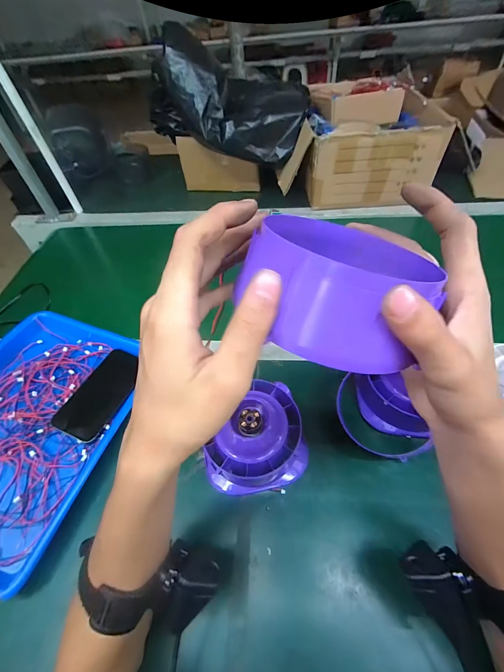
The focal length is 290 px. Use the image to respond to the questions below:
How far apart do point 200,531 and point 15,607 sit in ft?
0.70

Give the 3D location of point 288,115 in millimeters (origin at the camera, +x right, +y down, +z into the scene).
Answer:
(84, -506, 670)

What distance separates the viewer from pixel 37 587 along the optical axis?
33.8 centimetres

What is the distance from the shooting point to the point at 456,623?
10.35 inches

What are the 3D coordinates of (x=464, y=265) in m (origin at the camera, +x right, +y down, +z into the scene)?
(0.126, -0.042, 0.174)

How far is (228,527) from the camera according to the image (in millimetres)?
350

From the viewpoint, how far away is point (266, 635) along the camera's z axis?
29.3cm

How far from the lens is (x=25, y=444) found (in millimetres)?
394

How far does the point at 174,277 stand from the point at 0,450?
41.6 cm

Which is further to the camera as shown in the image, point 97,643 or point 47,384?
point 47,384

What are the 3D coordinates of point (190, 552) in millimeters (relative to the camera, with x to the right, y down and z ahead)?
(-70, 247, 334)

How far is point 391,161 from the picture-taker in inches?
25.93

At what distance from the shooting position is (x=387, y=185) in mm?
705

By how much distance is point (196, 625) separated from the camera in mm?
301

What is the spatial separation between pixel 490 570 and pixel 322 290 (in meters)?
0.23

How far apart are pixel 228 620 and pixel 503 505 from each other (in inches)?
11.32

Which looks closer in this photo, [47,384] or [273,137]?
[47,384]

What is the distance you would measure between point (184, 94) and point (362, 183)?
0.44 metres

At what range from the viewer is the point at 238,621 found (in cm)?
30.1

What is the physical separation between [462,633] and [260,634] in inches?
7.34

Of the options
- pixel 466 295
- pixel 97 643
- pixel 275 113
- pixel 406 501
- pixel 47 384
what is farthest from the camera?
pixel 275 113

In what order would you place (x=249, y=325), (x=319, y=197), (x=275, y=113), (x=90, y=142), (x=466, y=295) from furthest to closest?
(x=90, y=142)
(x=319, y=197)
(x=275, y=113)
(x=466, y=295)
(x=249, y=325)

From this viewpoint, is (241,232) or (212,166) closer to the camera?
(241,232)
